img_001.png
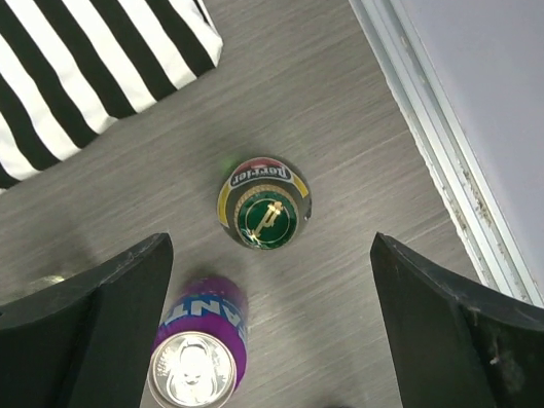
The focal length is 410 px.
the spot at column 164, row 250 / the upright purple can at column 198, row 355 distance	126 millimeters
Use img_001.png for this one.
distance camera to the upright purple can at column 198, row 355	246 millimeters
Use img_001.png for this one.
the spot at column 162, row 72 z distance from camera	325 millimeters
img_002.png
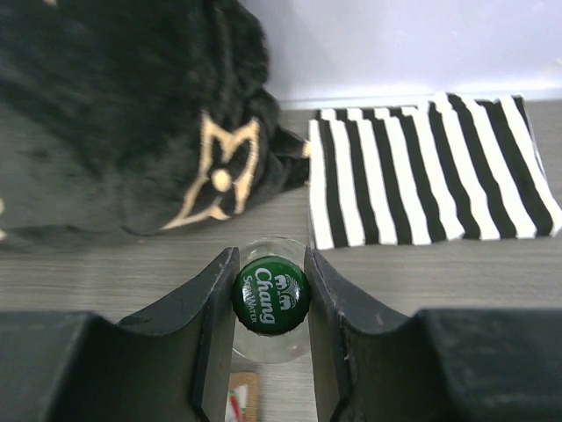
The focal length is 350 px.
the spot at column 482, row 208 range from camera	405 millimeters
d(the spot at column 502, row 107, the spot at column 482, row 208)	154 millimeters
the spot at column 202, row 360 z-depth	81 millimeters
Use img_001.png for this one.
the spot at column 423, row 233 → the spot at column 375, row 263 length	237 millimeters
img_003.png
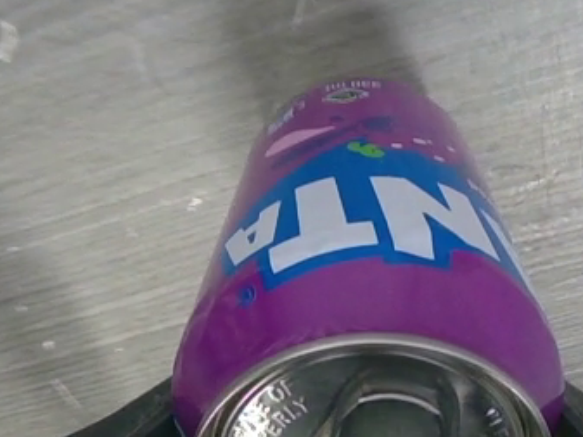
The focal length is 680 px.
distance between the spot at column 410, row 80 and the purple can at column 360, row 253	128 millimeters
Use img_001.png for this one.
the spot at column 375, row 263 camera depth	147 millimeters
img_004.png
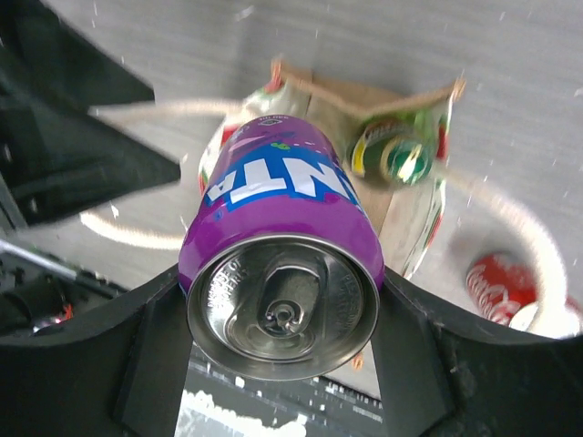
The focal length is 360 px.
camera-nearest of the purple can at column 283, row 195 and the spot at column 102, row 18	the purple can at column 283, row 195
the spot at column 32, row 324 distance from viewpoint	447 millimeters
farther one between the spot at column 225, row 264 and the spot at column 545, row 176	the spot at column 545, row 176
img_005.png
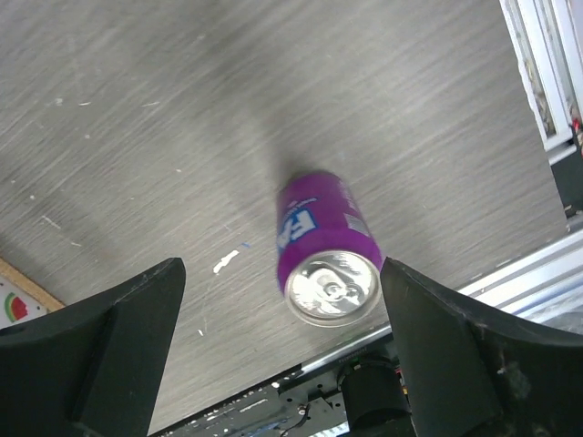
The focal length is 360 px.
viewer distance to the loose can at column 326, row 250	192 millimeters
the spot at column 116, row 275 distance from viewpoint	329 millimeters
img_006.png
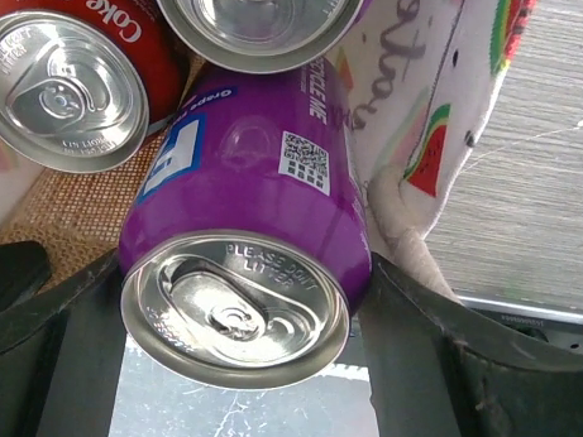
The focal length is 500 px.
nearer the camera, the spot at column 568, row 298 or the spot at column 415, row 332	the spot at column 415, row 332
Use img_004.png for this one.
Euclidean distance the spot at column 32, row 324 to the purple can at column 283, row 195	494 millimeters
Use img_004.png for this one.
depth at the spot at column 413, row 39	353 millimeters
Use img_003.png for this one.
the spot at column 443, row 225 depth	105 millimeters
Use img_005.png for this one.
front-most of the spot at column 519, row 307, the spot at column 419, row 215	the spot at column 419, row 215
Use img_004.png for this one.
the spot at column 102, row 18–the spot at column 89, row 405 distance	482 millimeters
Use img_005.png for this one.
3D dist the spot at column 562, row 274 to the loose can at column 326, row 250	295 millimeters
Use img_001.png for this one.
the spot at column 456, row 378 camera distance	82 millimeters
